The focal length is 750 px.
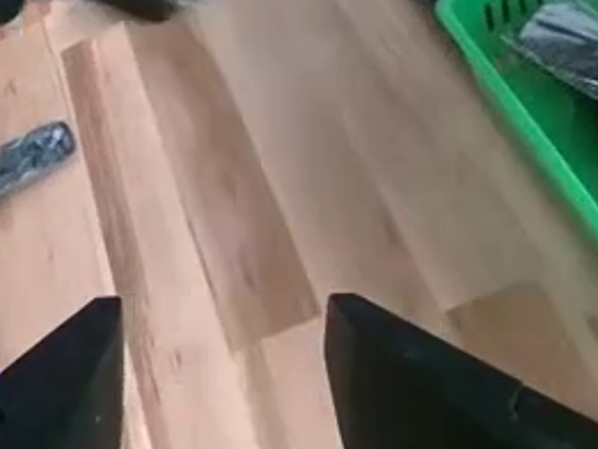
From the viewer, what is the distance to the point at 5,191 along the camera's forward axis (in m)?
0.394

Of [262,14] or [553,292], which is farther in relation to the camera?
[262,14]

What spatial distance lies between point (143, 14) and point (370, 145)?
124 mm

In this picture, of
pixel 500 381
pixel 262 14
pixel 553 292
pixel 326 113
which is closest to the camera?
pixel 500 381

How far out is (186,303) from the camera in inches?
13.37

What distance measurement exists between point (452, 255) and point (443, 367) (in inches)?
9.52

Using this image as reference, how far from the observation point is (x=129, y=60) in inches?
16.70

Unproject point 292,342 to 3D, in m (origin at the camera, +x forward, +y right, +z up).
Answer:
(0.319, -0.004, -0.049)

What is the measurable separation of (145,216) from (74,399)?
304 millimetres

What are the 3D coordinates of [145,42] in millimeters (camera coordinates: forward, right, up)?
(428, -91, 108)

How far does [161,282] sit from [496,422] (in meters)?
0.288

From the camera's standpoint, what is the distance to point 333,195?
13.73 inches

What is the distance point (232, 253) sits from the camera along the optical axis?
1.137ft

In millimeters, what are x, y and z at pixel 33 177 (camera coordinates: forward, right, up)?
(399, -149, 26)

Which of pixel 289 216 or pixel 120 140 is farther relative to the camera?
pixel 120 140

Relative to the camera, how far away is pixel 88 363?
80 millimetres

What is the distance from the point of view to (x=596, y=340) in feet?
0.965

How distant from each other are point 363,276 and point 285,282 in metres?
0.034

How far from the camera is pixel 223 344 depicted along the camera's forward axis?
32.6 cm

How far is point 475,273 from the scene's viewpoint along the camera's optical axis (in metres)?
0.316

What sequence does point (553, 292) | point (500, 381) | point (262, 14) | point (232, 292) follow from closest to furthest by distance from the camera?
point (500, 381) < point (553, 292) < point (232, 292) < point (262, 14)

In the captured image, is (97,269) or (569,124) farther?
(97,269)
